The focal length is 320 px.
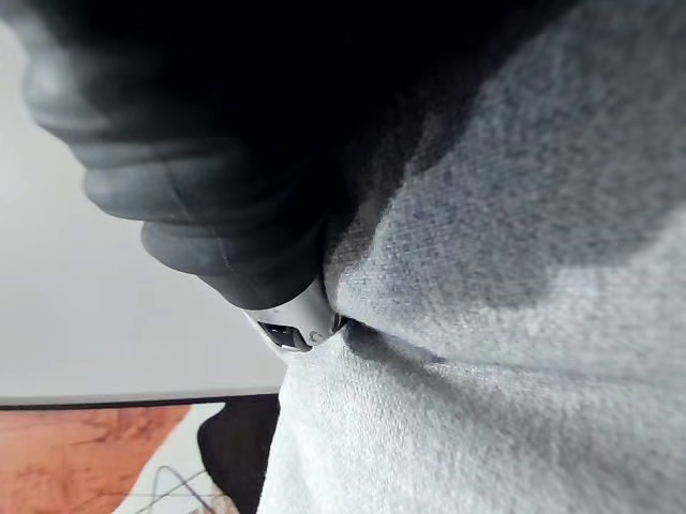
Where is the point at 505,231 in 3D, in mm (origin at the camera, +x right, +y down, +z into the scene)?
(22, -5, 41)

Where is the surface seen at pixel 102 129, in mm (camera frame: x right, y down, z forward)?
(-29, -17, 40)

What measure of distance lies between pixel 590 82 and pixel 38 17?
0.056m

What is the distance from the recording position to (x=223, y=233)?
0.182 ft

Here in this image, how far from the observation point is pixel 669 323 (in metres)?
0.032

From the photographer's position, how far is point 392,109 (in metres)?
0.048

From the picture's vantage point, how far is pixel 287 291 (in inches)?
2.86

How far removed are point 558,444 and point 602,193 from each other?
0.033 metres

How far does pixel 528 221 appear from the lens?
39 millimetres

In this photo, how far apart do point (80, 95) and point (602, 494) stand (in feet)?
0.252

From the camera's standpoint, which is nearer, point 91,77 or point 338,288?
point 91,77

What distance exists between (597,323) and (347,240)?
4.1 centimetres

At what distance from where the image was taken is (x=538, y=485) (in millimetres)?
44

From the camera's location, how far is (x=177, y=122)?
40 millimetres

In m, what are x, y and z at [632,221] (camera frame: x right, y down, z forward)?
(0.030, -0.005, 0.033)

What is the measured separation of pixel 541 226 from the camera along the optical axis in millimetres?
38

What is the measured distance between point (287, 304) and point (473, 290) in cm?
4.4

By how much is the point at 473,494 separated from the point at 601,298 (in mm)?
39

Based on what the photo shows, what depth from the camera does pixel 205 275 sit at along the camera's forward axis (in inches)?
2.46

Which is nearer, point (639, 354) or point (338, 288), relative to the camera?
point (639, 354)
